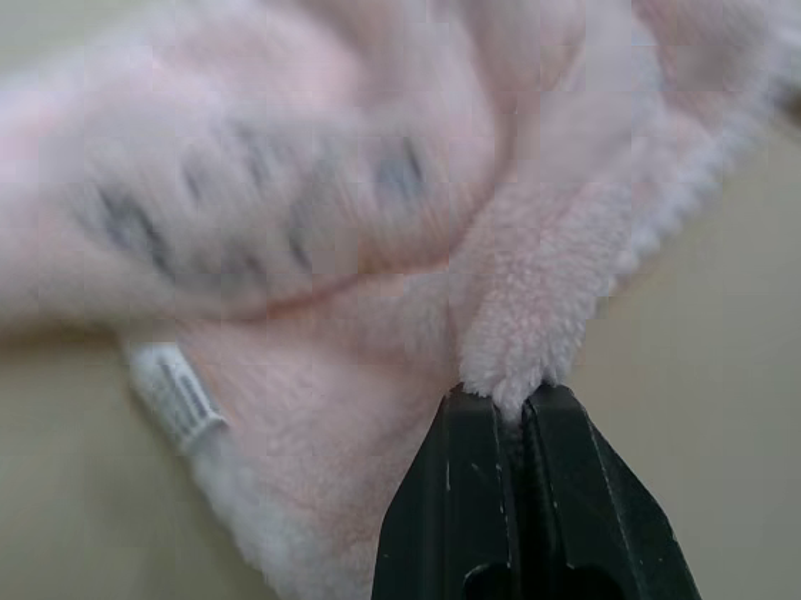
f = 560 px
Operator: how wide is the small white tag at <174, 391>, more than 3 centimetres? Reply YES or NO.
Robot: NO
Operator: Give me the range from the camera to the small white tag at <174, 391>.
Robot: I'd say 10.9 centimetres.
